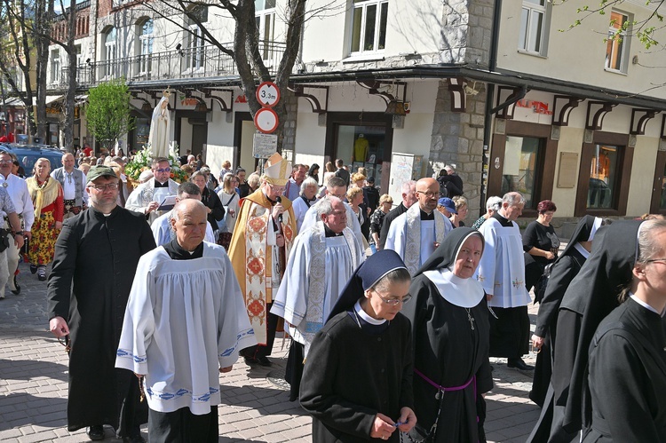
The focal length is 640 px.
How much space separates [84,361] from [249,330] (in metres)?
1.42

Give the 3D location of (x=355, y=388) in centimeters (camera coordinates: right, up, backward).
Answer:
(11, -83, -317)

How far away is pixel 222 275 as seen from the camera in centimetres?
391

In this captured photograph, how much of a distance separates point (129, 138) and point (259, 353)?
25118 millimetres

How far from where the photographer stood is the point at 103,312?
4656 millimetres

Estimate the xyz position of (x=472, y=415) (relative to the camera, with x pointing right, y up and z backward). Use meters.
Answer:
(0.83, -1.15, -3.82)

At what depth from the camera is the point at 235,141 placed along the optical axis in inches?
887

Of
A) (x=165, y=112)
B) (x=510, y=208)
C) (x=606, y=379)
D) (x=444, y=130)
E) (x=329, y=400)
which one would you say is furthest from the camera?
(x=444, y=130)

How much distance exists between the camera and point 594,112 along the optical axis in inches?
718

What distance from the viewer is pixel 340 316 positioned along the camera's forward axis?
322cm

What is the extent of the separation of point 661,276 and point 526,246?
4.97m

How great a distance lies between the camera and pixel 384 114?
1675 centimetres

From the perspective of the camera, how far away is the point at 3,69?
26656mm

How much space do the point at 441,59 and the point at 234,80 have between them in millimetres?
7112

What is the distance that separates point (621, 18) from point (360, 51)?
25.9 ft

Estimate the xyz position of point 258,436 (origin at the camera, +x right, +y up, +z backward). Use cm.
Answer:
(-58, -169, -503)

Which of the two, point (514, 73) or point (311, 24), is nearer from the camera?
point (514, 73)

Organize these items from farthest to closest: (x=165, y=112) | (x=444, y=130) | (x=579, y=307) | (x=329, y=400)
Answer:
(x=444, y=130)
(x=165, y=112)
(x=579, y=307)
(x=329, y=400)

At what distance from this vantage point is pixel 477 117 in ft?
50.3

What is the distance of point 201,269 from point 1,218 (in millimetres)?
5033

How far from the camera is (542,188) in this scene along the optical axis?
689 inches

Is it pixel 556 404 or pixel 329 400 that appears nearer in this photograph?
pixel 329 400

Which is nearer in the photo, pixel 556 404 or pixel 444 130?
pixel 556 404
